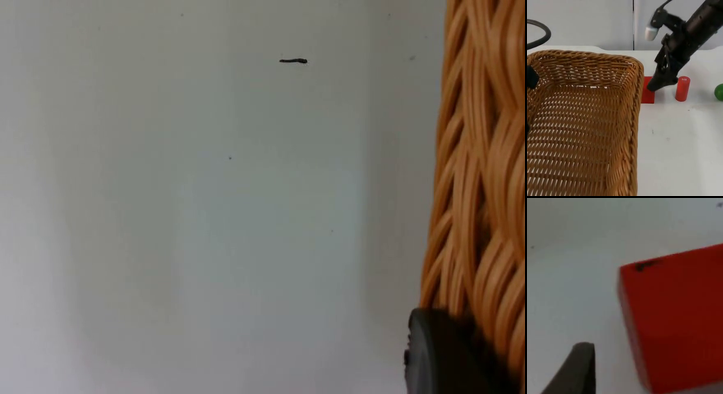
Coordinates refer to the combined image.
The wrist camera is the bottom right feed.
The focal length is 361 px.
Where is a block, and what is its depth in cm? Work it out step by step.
Location: (698, 315)
Opposite edges: (680, 252), (712, 383)
Size in the image = sqrt((712 - 680)^2 + (383 - 252)^2) = 135 px
True size: about 4.8 cm
Distance from the camera = focal length * true size / size in the image = 361 * 4.8 / 135 = 12.8 cm
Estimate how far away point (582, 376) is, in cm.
9.0
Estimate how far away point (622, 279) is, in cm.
13.6
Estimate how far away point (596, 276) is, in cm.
18.5
